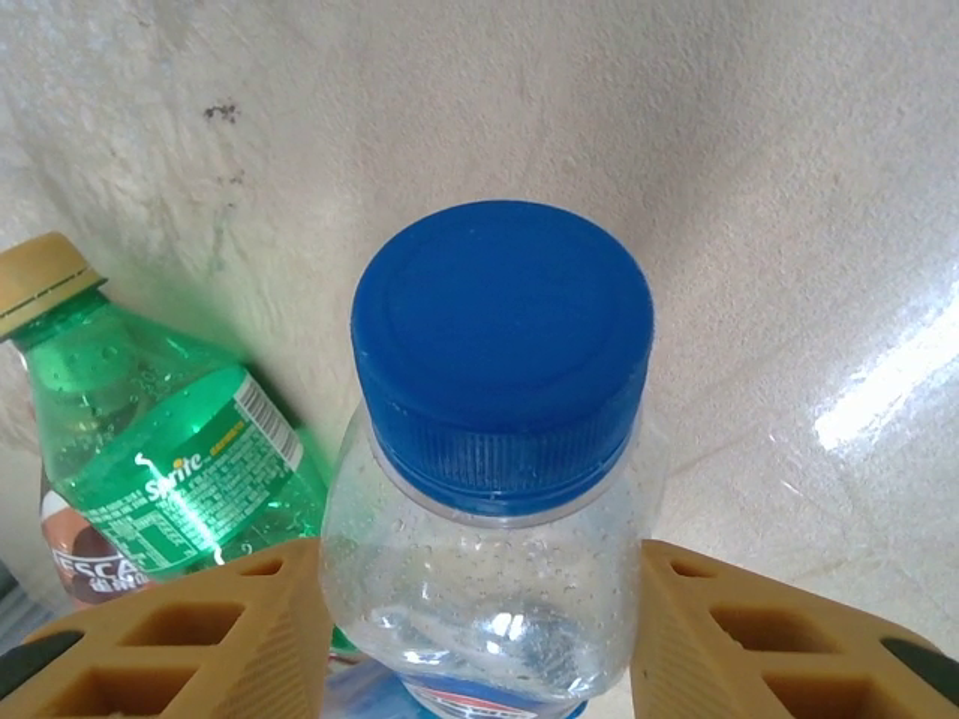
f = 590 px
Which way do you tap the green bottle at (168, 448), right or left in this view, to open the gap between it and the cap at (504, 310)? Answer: left
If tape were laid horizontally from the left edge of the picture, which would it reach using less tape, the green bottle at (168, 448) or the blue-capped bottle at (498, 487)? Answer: the green bottle
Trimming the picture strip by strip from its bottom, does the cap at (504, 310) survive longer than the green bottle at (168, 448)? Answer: yes
